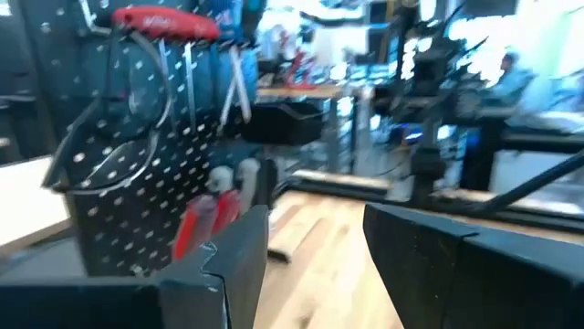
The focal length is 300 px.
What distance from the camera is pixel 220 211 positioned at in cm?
31.6

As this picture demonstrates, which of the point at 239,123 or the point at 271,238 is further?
the point at 271,238

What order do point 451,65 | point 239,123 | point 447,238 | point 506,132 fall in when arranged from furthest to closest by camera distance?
point 506,132, point 451,65, point 239,123, point 447,238

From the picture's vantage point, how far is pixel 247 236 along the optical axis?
0.255 ft

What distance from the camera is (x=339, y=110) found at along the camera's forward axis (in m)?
2.284

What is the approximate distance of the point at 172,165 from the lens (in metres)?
0.343

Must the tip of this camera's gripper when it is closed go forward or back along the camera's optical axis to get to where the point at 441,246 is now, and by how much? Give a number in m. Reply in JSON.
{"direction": "back", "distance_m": 0.043}

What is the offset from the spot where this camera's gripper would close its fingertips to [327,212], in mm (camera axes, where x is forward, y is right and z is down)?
(620, 70, 91)

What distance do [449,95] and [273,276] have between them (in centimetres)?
42.4

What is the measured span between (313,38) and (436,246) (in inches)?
88.76

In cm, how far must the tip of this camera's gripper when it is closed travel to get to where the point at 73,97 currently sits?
24.7

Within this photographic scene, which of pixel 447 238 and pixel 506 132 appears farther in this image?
pixel 506 132

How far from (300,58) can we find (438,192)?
1.707m

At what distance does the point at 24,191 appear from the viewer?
85.8 centimetres

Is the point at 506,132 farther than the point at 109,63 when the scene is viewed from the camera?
Yes

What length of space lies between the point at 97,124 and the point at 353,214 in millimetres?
582

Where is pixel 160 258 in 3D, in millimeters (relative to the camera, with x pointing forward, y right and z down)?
(341, -156, 105)

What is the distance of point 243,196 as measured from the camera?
387 mm

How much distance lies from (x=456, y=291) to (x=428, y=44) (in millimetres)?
569

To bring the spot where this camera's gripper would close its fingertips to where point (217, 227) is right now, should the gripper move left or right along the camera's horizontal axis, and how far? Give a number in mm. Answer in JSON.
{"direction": "left", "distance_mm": 93}

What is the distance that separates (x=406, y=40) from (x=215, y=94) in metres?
0.367

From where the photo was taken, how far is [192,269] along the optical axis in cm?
6.1

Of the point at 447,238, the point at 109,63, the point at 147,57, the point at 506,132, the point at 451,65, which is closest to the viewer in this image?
the point at 447,238

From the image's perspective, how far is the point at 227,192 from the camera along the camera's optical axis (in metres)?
0.318

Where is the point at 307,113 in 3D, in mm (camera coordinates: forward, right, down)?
(462, 20, -84)

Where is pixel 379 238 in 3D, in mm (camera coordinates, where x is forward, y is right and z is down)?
(98, 28, 23)

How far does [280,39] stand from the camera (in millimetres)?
2113
